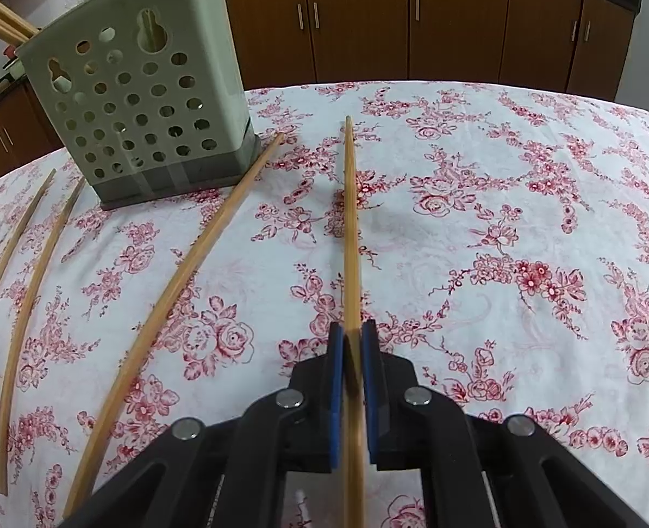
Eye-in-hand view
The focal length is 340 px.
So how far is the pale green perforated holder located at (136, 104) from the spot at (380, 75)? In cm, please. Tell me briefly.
My estimate is 129.9 cm.

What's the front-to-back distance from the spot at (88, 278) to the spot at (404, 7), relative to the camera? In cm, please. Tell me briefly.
Depth difference is 79.0 cm.

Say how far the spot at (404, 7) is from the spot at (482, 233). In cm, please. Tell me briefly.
roughly 126.3 cm

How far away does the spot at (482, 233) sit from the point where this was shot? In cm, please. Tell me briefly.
Roughly 16.0 cm.

